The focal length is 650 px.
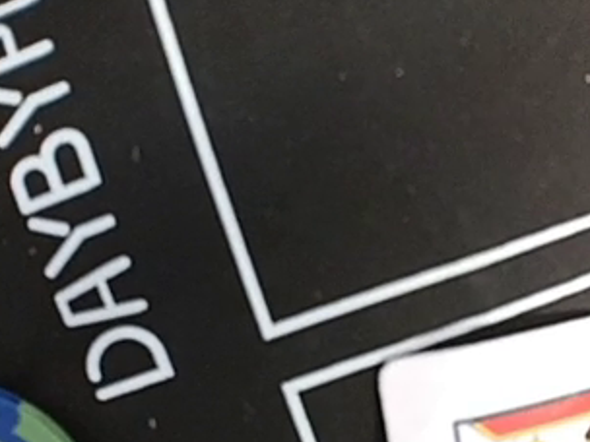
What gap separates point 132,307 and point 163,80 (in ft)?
0.092

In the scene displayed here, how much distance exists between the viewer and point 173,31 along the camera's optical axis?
77 millimetres

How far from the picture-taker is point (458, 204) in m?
0.082

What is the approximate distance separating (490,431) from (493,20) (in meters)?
0.055

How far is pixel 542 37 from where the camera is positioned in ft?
0.266

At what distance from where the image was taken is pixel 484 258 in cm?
8.2

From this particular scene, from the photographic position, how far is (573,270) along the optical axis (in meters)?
0.083

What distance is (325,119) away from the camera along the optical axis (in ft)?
0.261

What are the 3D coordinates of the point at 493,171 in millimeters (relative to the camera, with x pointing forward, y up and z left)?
(82, 7, -26)

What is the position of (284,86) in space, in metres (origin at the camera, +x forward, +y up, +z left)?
(0.079, 0.016, 0.001)

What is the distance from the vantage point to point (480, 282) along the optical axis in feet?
0.271

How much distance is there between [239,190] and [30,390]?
0.038 m

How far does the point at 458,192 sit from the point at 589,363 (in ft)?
0.101

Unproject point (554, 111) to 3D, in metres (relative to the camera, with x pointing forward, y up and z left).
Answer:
(0.082, 0.015, -0.034)

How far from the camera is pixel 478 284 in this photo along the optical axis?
82mm

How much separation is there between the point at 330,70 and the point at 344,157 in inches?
0.43

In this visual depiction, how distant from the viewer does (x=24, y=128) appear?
0.249 feet
